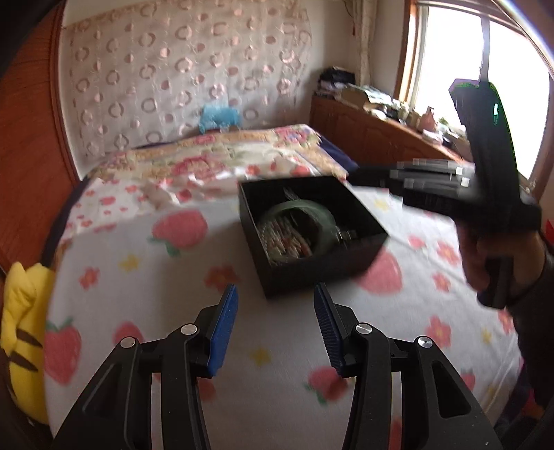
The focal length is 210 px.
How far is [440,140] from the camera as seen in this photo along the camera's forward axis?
996 millimetres

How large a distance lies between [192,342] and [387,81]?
7.305 ft

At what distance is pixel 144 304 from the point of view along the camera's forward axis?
0.569ft

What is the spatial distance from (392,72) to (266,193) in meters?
2.049

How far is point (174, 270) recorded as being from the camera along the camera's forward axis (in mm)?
207

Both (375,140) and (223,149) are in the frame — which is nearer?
(223,149)

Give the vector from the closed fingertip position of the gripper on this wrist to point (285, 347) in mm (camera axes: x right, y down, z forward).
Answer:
(7, 59, 31)

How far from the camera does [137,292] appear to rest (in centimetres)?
18.1

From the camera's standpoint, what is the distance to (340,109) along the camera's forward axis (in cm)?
159.3

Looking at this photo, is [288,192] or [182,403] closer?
[182,403]

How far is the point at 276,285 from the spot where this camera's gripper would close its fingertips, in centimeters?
4.7

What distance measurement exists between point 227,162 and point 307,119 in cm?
149.2

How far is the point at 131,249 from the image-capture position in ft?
0.719

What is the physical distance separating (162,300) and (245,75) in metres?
2.003

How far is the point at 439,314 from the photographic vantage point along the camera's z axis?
182mm

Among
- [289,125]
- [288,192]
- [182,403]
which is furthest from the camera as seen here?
[289,125]

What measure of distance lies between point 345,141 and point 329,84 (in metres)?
0.653

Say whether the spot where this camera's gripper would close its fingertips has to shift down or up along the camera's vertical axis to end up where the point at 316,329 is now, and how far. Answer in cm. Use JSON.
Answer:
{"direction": "down", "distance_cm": 4.9}

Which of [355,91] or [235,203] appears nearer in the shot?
[235,203]

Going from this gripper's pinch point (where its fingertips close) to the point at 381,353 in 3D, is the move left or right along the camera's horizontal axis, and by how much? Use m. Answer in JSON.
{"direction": "right", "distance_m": 0.036}

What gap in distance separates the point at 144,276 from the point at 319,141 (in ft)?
4.191

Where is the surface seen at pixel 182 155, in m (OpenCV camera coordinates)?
(-0.511, -0.437, 1.021)

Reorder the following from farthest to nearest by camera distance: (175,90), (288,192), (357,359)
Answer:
1. (175,90)
2. (288,192)
3. (357,359)

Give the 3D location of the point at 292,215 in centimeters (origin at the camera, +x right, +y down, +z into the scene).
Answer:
(1.9, -2.5, 26.0)

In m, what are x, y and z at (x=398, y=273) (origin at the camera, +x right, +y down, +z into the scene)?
(0.147, 0.046, 0.225)

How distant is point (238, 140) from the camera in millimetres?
1162

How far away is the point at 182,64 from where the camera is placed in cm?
120.4
